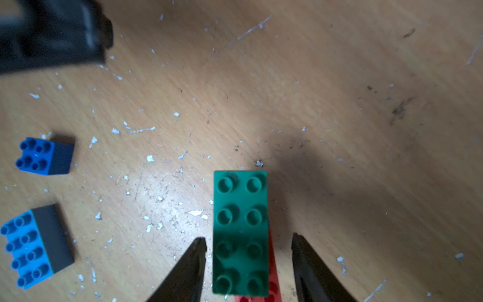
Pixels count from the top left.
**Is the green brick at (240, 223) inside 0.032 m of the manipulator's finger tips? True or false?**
True

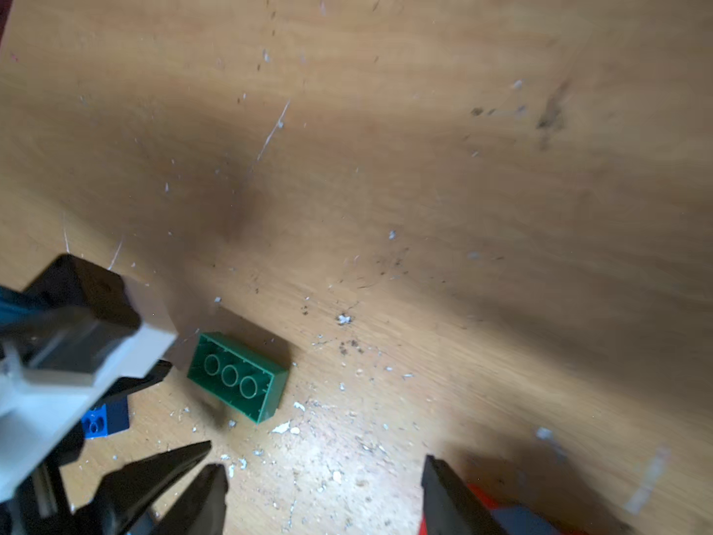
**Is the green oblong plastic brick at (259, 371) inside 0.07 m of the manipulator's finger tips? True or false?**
False

